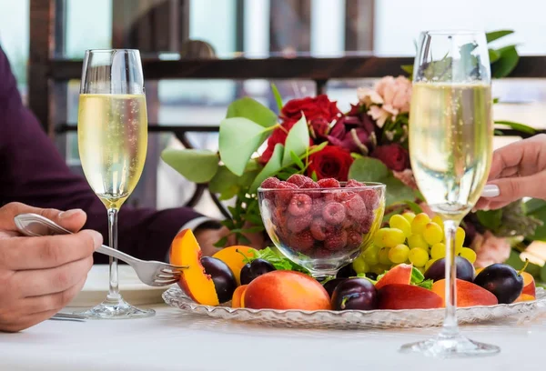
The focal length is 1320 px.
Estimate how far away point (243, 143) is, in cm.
131.8
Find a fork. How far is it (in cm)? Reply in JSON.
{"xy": [139, 265], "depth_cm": 108.7}
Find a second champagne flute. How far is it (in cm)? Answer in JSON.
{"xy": [451, 154], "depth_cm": 92.5}
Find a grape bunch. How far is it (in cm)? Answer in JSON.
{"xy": [409, 245], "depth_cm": 116.1}
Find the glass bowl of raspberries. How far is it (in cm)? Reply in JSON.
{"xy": [321, 220], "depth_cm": 107.5}
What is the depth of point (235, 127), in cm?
131.5
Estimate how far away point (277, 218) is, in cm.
109.5
